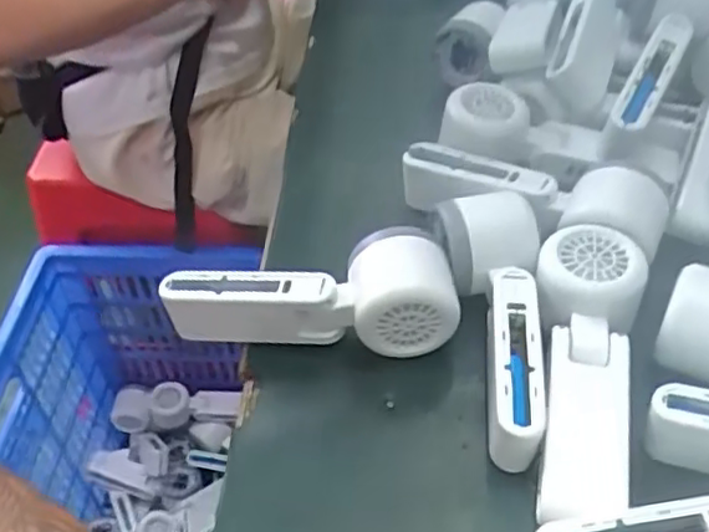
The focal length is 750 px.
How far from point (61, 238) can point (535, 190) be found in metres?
0.780

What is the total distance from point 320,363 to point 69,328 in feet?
2.333

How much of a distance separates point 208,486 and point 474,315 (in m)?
0.755

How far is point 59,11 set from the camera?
92.7 centimetres

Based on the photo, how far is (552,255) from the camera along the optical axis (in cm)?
40.6

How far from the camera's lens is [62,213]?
1035 millimetres

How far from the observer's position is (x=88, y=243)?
40.22 inches

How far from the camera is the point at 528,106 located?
0.516 meters

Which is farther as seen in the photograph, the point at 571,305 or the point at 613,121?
the point at 613,121

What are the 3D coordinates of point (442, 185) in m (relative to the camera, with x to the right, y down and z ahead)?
(0.059, -0.054, 0.505)

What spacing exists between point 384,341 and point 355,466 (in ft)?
0.229

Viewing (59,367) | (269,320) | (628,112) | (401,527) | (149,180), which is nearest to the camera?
(401,527)

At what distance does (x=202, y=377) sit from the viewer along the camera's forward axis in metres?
1.145

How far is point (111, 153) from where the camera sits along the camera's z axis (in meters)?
0.909

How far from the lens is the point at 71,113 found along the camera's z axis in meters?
0.912

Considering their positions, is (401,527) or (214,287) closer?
(401,527)

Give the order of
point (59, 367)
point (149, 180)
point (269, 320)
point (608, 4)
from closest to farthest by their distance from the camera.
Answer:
1. point (269, 320)
2. point (608, 4)
3. point (149, 180)
4. point (59, 367)

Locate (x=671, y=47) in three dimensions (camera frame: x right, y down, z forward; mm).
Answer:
(217, -150, 517)

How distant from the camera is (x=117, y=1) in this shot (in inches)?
33.02

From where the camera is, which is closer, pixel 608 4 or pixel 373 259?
pixel 373 259

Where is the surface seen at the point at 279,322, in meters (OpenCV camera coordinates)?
(-0.042, 0.032, 0.421)

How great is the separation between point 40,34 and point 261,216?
383mm

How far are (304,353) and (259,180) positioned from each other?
0.468m
